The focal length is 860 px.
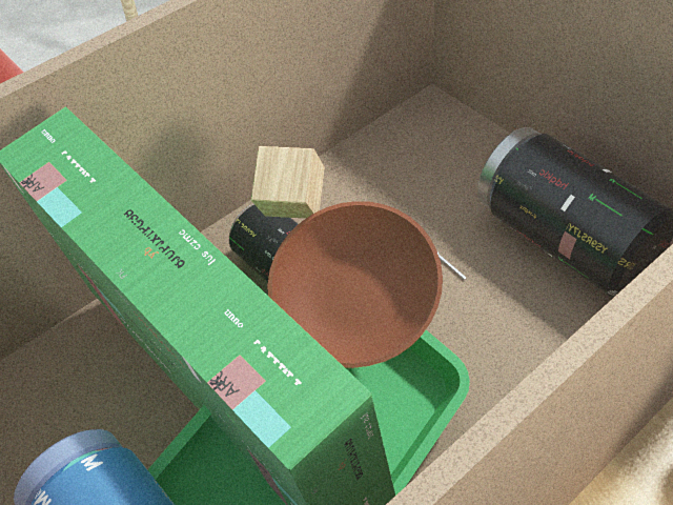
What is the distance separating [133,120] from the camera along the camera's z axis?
652 mm

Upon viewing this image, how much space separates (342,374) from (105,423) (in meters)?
0.29

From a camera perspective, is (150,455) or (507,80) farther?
(507,80)

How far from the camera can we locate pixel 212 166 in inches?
29.13

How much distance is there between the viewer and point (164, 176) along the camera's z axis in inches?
27.85

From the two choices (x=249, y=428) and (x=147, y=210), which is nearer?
(x=249, y=428)

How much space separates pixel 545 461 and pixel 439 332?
0.747 feet

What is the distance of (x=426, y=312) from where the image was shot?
1.874 feet

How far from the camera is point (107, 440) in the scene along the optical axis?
1.646 feet

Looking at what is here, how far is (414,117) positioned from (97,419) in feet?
1.38

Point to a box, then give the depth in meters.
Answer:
(204, 320), 0.467 meters

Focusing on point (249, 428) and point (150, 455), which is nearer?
point (249, 428)

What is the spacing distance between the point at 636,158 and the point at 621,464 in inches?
10.40

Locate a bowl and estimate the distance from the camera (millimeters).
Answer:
(359, 281), 604 millimeters

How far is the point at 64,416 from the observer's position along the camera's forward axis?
662 mm

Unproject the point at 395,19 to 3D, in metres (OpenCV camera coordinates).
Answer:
(0.055, -0.215, 0.796)

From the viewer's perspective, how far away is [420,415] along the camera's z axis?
2.049 feet

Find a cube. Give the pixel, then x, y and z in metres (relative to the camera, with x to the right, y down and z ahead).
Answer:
(287, 182), at (-0.033, -0.047, 0.584)

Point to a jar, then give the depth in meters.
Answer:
(574,209), 0.668 meters

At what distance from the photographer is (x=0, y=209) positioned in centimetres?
61.7

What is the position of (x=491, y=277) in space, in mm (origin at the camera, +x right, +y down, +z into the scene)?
(131, 21, 724)
